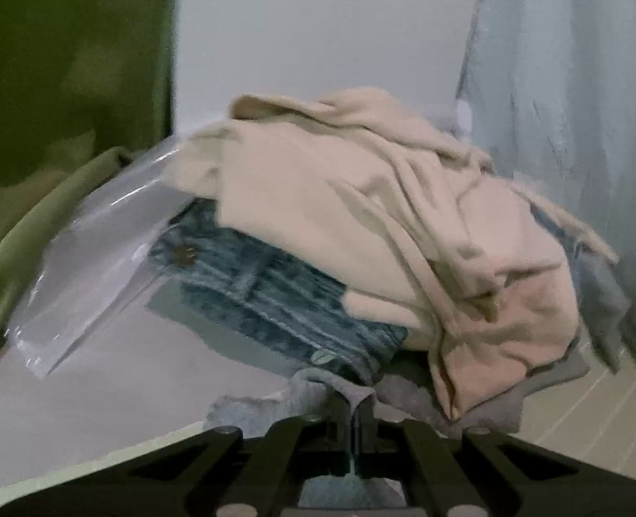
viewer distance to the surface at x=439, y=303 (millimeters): 218
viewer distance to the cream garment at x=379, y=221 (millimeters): 220
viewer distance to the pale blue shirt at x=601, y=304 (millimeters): 319
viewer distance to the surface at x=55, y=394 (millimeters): 216
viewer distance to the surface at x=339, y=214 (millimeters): 224
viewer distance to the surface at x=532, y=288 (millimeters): 259
